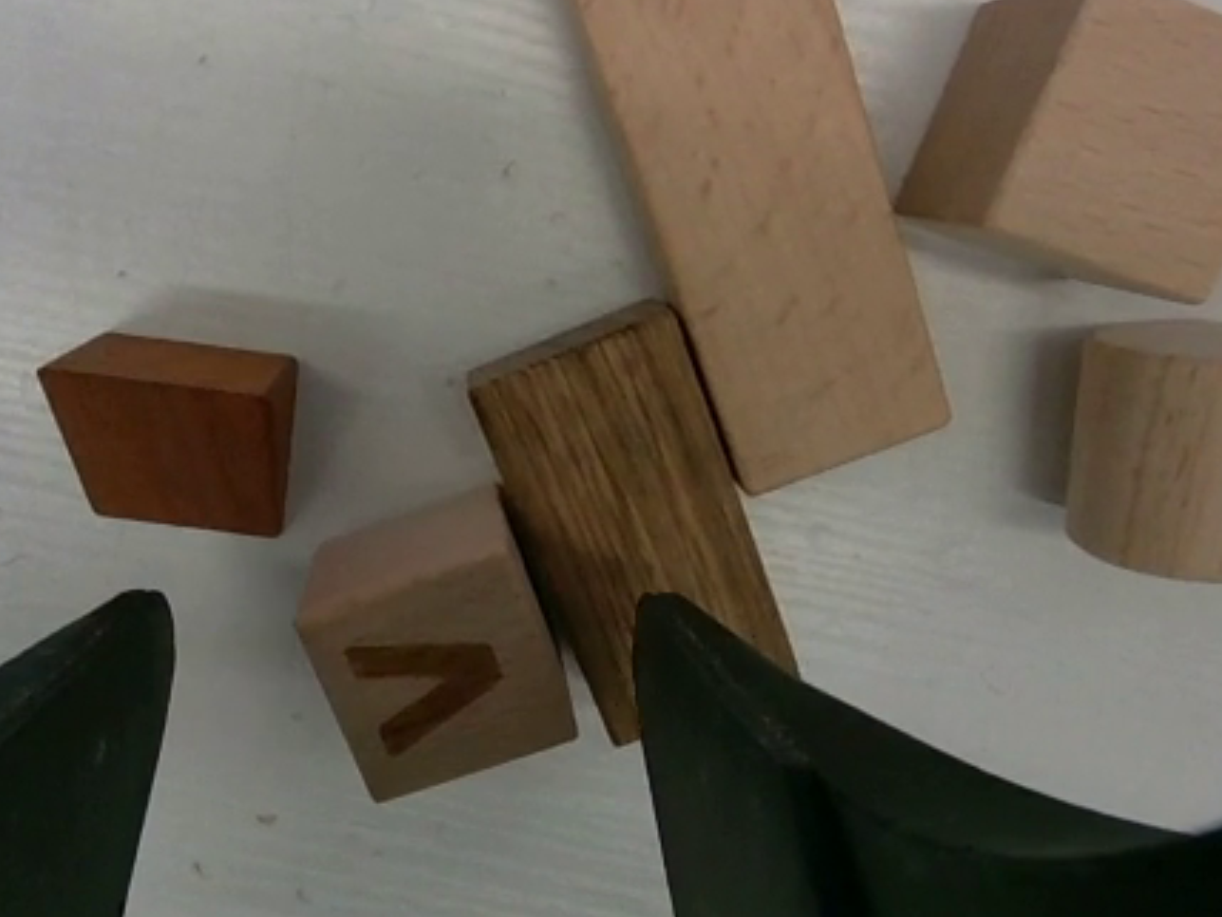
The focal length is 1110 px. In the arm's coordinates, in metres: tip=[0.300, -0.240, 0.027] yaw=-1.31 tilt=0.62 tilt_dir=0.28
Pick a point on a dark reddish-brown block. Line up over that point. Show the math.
Dark reddish-brown block: pixel (178, 428)
Where the gripper would land: (390, 670)
Offset right in the image ≈ -0.029 m
Offset up in the image ≈ 0.032 m
Image right, in the arm's axes = (cos(yaw), sin(yaw)) = (cos(-1.31), sin(-1.31)) = (0.258, -0.966)
Image up, in the arm's axes = (-sin(yaw), cos(yaw)) = (0.966, 0.258)
Move = offset right × image right + offset up × image up = -0.029 × (0.258, -0.966) + 0.032 × (0.966, 0.258) = (0.023, 0.036) m
Target = tip + move = (0.300, -0.240) + (0.023, 0.036) = (0.323, -0.204) m
Length of the move = √(0.023² + 0.036²) = 0.043 m
Lined up to begin with (within 0.02 m)? 0.043 ≥ 0.02, so no
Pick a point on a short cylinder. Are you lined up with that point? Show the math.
Short cylinder: pixel (1209, 420)
Where the gripper would land: (390, 670)
Offset right in the image ≈ 0.103 m
Offset up in the image ≈ 0.035 m
Image right, in the arm's axes = (cos(yaw), sin(yaw)) = (cos(-1.31), sin(-1.31)) = (0.258, -0.966)
Image up, in the arm's axes = (-sin(yaw), cos(yaw)) = (0.966, 0.258)
Move = offset right × image right + offset up × image up = 0.103 × (0.258, -0.966) + 0.035 × (0.966, 0.258) = (0.060, -0.090) m
Target = tip + move = (0.300, -0.240) + (0.060, -0.090) = (0.360, -0.330) m
Length of the move = √(0.060² + (-0.090)²) = 0.108 m
Lined up (within 0.02 m)? 0.108 ≥ 0.02, so no
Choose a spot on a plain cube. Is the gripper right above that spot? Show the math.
Plain cube: pixel (1112, 123)
Where the gripper would land: (390, 670)
Offset right in the image ≈ 0.084 m
Offset up in the image ≈ 0.070 m
Image right, in the arm's axes = (cos(yaw), sin(yaw)) = (cos(-1.31), sin(-1.31)) = (0.258, -0.966)
Image up, in the arm's axes = (-sin(yaw), cos(yaw)) = (0.966, 0.258)
Move = offset right × image right + offset up × image up = 0.084 × (0.258, -0.966) + 0.070 × (0.966, 0.258) = (0.089, -0.063) m
Target = tip + move = (0.300, -0.240) + (0.089, -0.063) = (0.389, -0.303) m
Length of the move = √(0.089² + (-0.063)²) = 0.109 m
Lined up (within 0.02 m)? 0.109 ≥ 0.02, so no
